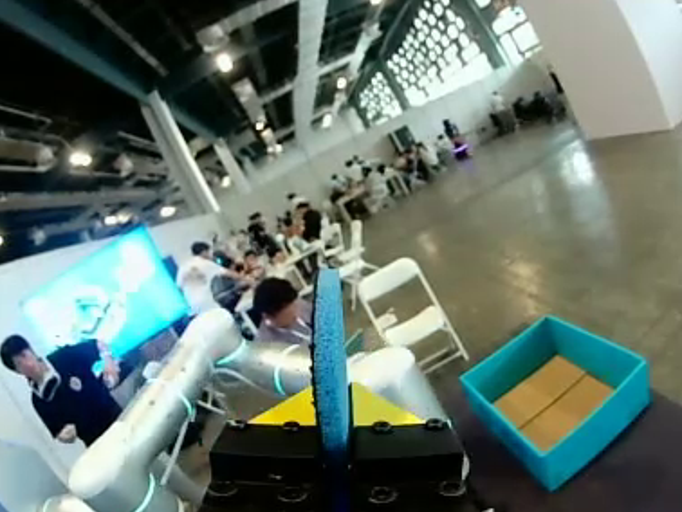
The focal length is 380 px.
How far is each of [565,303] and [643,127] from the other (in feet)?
13.51

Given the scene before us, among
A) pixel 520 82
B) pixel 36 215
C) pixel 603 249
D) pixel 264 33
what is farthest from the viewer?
pixel 520 82

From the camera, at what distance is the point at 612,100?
14.573ft

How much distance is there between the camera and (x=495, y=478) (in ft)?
2.27

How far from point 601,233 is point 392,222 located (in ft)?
13.73

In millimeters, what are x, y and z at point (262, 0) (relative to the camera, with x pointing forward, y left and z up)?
(5284, 1329, 4307)

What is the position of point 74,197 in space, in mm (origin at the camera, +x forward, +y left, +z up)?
(5710, 4909, 1045)

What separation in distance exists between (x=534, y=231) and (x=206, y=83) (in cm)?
693.4

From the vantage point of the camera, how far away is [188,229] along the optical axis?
6456 millimetres

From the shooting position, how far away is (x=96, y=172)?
19.595 ft

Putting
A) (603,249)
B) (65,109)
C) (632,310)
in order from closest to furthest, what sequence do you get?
(632,310) < (603,249) < (65,109)

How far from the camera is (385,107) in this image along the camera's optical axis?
820.6 cm

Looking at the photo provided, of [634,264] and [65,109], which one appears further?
[65,109]

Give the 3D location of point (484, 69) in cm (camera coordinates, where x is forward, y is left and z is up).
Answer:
(720.0, -315.8, 407.5)

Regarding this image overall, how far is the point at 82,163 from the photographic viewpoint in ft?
18.17

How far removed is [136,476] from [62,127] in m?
6.45

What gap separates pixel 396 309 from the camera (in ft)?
12.47

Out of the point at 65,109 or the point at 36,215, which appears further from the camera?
the point at 36,215

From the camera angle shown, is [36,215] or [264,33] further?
[264,33]

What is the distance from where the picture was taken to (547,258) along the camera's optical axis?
3042mm

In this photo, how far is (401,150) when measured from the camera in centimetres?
805.3

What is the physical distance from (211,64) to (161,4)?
1.79 m

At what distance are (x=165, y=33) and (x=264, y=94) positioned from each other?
9.725ft
